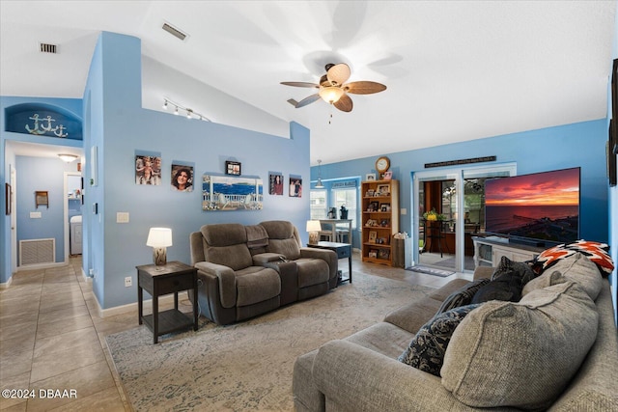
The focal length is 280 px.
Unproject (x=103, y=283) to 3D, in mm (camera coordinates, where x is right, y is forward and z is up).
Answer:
(-2328, 3201, -876)

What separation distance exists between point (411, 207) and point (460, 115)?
7.07ft

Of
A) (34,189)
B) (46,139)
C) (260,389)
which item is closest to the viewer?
(260,389)

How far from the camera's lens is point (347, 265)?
5801mm

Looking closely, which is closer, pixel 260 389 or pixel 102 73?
pixel 260 389

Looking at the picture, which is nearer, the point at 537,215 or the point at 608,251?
the point at 608,251

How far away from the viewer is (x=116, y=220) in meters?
3.28

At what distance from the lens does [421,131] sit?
4797 millimetres

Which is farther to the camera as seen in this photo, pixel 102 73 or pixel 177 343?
pixel 102 73

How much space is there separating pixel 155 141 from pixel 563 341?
4021 mm

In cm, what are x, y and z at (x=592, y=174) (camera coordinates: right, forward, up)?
(369, 367, 41)

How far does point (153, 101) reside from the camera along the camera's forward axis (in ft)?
16.0

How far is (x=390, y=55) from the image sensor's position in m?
3.05

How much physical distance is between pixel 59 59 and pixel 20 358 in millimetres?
3474

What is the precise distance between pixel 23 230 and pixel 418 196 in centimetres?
781

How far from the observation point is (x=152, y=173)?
3.52 meters

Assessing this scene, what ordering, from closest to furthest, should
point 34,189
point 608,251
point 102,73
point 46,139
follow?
point 608,251
point 102,73
point 46,139
point 34,189

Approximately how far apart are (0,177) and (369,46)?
552 centimetres

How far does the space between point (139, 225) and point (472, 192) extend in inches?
215

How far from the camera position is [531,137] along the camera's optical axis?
4184 millimetres

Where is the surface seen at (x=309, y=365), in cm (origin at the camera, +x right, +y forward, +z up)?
(0, 141, -80)

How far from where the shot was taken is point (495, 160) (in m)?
4.55

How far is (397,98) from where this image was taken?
397 cm
